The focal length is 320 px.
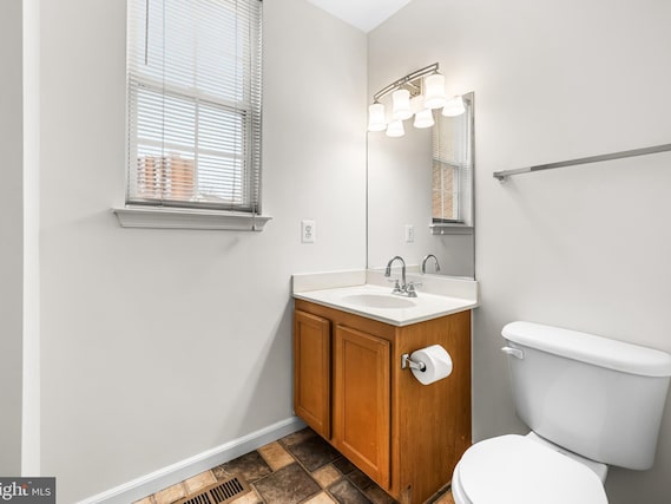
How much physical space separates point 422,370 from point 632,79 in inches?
51.3

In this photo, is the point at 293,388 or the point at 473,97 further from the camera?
the point at 293,388

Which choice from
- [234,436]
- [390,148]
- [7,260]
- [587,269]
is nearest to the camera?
[7,260]

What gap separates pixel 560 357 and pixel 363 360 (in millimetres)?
749

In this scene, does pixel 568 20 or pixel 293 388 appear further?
pixel 293 388

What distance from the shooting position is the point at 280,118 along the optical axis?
5.91 ft

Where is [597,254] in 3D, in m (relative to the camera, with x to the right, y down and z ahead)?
(1.01, 0.01, 1.16)

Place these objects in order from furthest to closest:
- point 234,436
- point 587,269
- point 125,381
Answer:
point 234,436 → point 125,381 → point 587,269

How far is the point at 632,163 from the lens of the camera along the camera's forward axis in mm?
1079

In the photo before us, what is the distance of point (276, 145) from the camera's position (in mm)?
1787

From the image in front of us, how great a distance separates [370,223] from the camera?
2154 mm

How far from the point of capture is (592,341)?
1.10 m

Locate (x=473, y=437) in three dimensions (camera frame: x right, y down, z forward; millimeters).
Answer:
(704, 941, 1571)

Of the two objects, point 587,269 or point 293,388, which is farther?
point 293,388

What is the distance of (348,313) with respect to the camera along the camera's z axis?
58.0 inches

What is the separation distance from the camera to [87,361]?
133 cm

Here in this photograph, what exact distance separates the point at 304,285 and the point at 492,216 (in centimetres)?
109

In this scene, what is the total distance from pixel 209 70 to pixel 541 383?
2006mm

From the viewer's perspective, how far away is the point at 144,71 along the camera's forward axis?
4.69 feet

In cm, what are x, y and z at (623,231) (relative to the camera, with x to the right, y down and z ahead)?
(105, -7, 110)

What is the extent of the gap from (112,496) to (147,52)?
74.9 inches

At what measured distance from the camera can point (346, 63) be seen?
82.4 inches

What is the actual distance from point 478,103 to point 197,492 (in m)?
2.27
